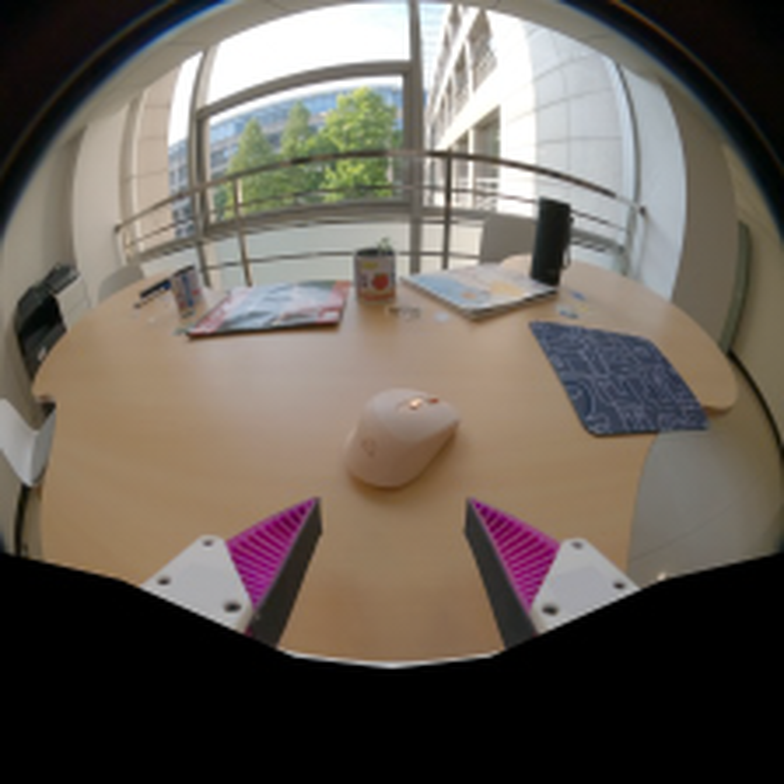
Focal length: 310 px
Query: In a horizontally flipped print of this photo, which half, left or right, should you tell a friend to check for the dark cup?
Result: Left
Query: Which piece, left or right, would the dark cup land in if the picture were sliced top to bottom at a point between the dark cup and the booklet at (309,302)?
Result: Right
